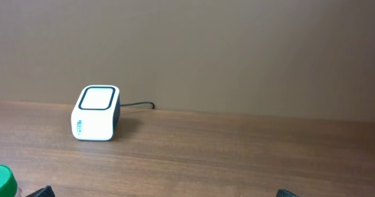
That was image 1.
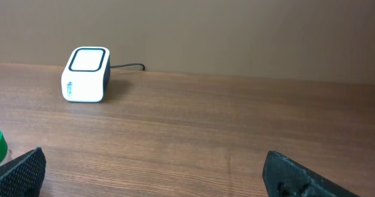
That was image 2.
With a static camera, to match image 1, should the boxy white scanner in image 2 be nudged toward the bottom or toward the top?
toward the bottom
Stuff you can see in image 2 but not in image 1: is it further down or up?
down
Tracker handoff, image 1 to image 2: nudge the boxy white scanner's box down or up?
up
